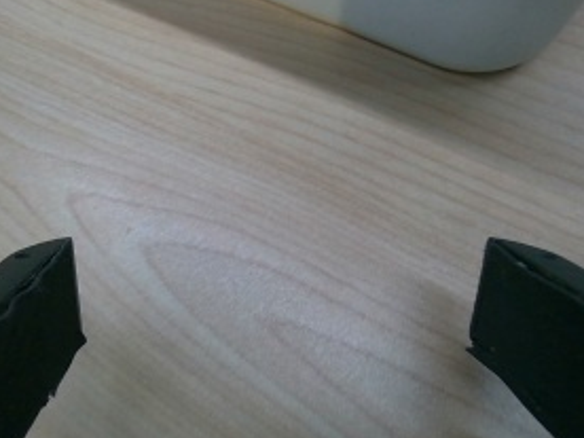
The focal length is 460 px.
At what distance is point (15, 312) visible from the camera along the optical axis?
0.204 feet

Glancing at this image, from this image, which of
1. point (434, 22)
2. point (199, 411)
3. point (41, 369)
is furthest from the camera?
point (434, 22)

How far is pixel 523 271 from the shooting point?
0.080 metres

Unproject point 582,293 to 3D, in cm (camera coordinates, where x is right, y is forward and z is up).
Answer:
(4.1, 7.1, -1.1)

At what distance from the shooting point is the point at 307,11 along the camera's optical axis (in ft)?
0.469

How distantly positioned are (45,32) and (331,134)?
0.106 m

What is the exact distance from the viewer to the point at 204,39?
0.493 feet

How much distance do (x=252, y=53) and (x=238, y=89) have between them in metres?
0.015

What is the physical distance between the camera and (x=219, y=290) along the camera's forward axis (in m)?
0.116

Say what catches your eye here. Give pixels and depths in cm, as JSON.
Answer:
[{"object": "tray", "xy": [443, 15], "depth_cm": 12.2}]

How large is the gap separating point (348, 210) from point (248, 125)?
3.9 cm

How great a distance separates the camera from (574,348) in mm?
71

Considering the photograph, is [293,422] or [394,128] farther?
[394,128]

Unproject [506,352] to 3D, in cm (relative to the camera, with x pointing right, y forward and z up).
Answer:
(3.7, 8.5, -2.3)

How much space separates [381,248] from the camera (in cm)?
12.2

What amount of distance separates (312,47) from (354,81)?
0.061ft

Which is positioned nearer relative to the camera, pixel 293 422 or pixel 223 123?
pixel 293 422

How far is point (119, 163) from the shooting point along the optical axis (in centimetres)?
13.1
